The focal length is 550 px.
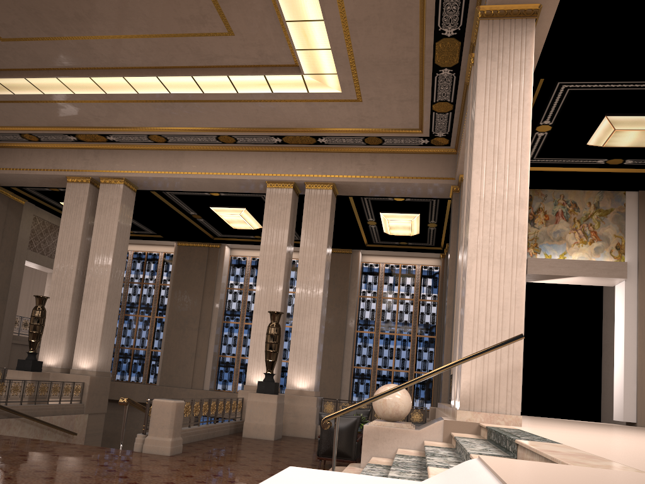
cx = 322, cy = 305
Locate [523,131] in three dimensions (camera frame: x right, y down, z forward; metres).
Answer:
(2.53, -2.20, 7.00)

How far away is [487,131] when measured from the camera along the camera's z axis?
23.2 feet

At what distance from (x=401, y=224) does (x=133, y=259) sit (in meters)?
11.9

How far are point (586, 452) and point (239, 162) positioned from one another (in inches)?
495

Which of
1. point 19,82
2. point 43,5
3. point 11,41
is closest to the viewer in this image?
point 43,5

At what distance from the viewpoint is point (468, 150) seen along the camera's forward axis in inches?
321

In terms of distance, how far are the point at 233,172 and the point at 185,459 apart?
8.55m

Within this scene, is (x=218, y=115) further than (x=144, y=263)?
No

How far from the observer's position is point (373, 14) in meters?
9.11

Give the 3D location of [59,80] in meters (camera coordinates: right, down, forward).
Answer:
(-5.77, -4.93, 12.17)

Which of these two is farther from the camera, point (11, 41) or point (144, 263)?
point (144, 263)

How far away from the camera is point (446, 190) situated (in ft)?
45.8

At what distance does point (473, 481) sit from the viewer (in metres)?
2.12

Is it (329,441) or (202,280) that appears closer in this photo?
(329,441)

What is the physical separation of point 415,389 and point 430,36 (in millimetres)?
13307

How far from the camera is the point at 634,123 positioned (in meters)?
9.97

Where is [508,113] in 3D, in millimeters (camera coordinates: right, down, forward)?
(2369, -2442, 7063)

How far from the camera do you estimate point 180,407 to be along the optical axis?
8.60 m

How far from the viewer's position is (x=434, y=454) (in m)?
5.13

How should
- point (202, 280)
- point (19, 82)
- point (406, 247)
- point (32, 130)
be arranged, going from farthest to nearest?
1. point (202, 280)
2. point (406, 247)
3. point (32, 130)
4. point (19, 82)

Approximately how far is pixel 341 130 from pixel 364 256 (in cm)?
843

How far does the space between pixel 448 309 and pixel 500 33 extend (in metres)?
6.98

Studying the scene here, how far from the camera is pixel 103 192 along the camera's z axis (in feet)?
50.0
